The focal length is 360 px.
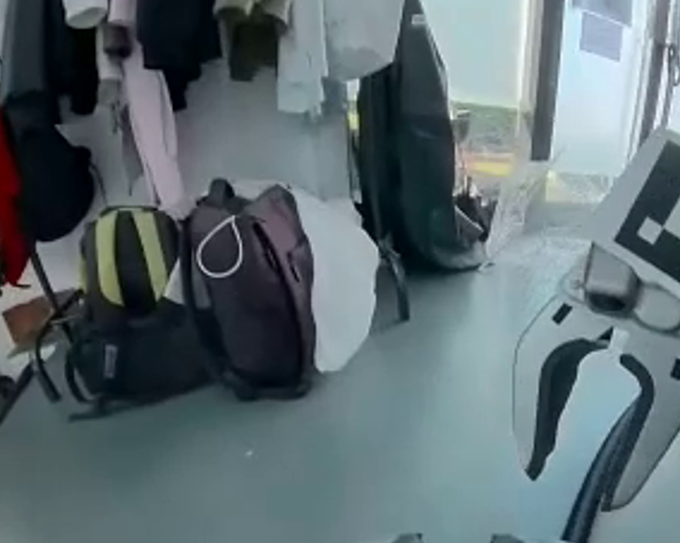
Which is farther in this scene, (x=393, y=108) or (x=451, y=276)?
(x=451, y=276)

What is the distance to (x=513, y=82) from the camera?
66.18 inches

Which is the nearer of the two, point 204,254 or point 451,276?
point 204,254

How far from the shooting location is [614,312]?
14.6cm

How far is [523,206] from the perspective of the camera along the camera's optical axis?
1432 mm

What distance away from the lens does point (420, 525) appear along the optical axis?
16.83 inches

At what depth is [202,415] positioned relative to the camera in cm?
76.6

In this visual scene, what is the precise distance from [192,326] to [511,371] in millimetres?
707

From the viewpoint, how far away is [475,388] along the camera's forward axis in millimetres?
694

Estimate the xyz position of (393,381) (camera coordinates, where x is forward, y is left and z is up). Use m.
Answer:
(0.767, -0.111, -0.240)

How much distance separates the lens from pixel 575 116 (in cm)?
172.3

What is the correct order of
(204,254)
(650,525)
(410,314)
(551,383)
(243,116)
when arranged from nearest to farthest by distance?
(551,383) < (650,525) < (204,254) < (410,314) < (243,116)

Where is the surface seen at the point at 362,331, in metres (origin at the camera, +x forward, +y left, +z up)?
(0.858, -0.050, -0.139)

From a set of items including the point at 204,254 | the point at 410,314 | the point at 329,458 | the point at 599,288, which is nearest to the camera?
the point at 599,288

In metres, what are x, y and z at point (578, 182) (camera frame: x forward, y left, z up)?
(1.865, -1.350, 0.601)

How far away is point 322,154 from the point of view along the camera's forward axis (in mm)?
1296

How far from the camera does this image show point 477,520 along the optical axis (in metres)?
0.411

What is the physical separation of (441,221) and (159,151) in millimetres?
828

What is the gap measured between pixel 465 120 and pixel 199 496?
1.826 metres

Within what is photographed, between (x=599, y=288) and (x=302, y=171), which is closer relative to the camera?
(x=599, y=288)

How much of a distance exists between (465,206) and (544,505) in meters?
1.435

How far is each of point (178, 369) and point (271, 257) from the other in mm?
362

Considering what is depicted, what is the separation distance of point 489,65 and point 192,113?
1.343m
